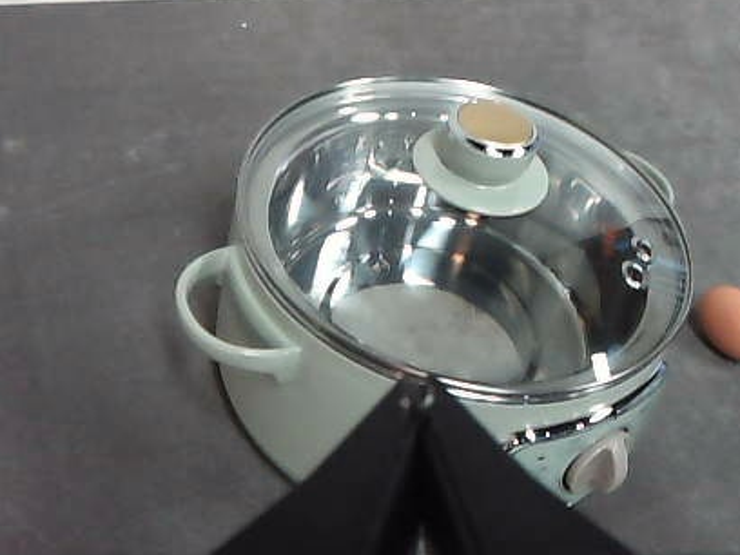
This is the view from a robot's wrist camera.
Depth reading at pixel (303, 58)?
Around 0.744 m
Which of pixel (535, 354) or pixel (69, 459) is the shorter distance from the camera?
Pixel (69, 459)
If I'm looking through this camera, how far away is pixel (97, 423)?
Around 0.459 m
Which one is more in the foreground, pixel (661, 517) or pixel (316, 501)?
Pixel (316, 501)
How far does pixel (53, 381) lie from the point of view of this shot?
Around 0.473 m
